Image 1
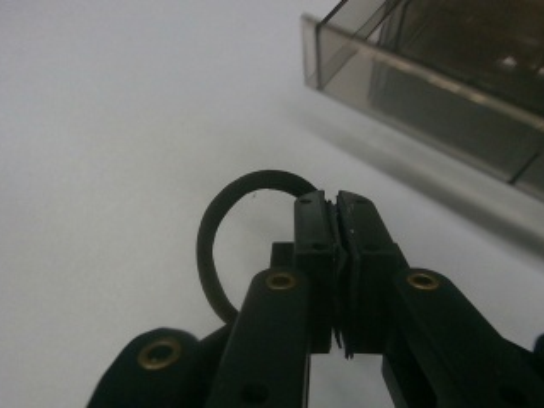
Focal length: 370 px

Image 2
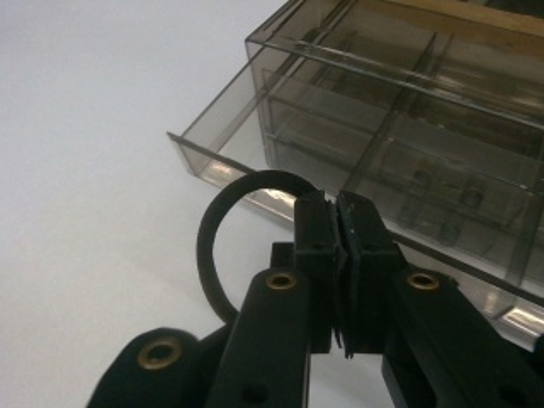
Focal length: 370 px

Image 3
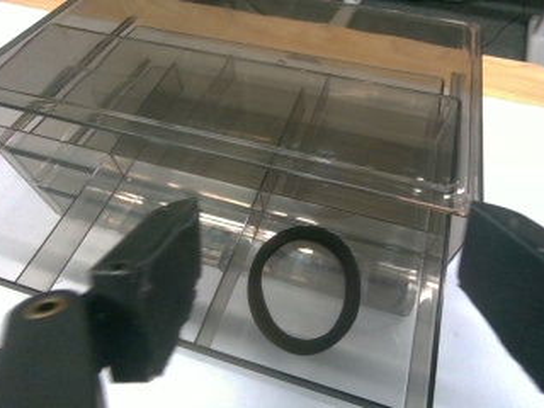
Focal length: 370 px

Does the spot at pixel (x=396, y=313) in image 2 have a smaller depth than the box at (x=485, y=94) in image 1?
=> Yes
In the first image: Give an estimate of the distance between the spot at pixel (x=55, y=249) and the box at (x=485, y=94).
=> 20 cm
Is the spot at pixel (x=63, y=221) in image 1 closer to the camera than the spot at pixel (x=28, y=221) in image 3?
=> Yes
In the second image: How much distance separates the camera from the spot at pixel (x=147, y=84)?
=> 34 cm
